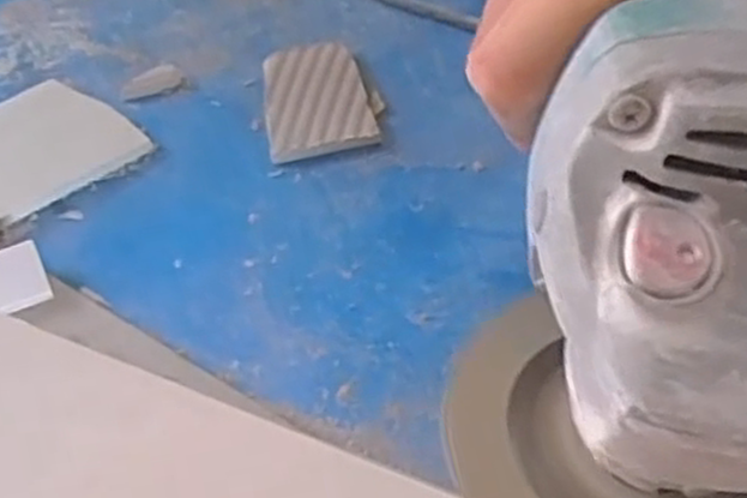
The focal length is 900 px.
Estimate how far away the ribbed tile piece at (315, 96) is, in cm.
51.4
